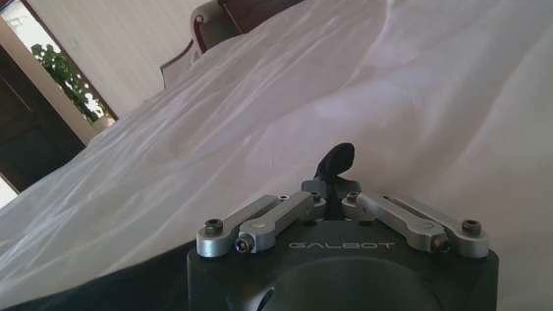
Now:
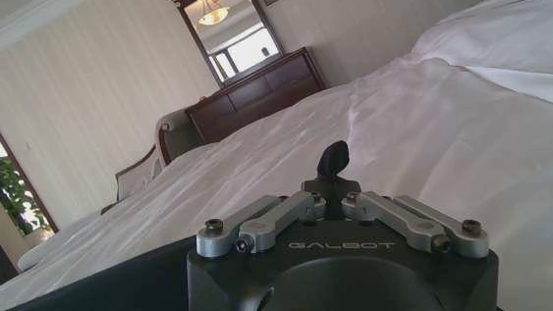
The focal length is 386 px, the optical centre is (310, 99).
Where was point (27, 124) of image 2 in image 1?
[70, 20]
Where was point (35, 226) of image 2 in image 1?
[100, 114]
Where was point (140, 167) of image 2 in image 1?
[183, 59]
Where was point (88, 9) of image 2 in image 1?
out of view
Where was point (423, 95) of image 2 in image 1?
out of view
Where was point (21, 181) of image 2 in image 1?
[78, 75]
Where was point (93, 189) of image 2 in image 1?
[142, 82]
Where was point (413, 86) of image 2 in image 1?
out of view
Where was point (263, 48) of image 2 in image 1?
out of view
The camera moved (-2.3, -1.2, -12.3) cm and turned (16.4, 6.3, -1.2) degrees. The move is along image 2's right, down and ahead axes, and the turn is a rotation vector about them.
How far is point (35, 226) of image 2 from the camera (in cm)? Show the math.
Same point in image 1: (100, 114)
Lens distortion: small
With the camera's turn undone = (100, 114) rotated by (-16.4, -6.3, 1.2) degrees = (26, 229)
Disparity in x = 26 - 35 = -9 px, too small to triangulate
Estimated depth ~ 426.5 cm
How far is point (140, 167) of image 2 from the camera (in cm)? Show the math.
Same point in image 1: (183, 59)
Lens distortion: small
With the camera's turn undone = (183, 59) rotated by (-16.4, -6.3, 1.2) degrees = (132, 168)
Disparity in x = 132 - 140 = -8 px, too small to triangulate
Estimated depth ~ 358.2 cm
